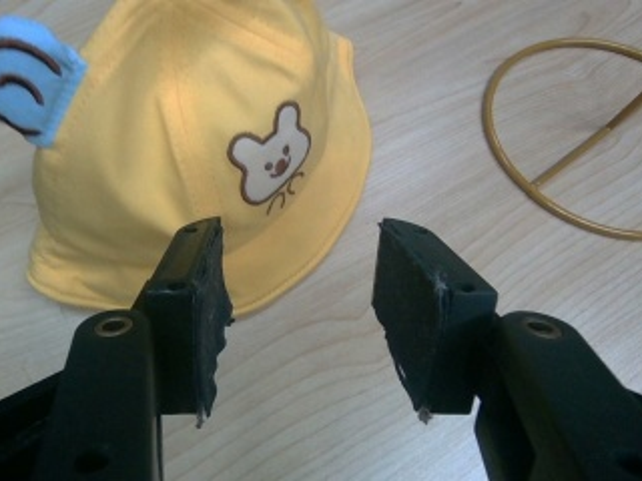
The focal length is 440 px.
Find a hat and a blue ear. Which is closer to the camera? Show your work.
Hat: at (197, 123), depth ≈ 18.2 cm
Blue ear: at (29, 69), depth ≈ 15.7 cm
Depths: 15.7 < 18.2
Answer: blue ear
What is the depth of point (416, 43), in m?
0.323
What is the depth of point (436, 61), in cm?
31.6
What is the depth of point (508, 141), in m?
0.287
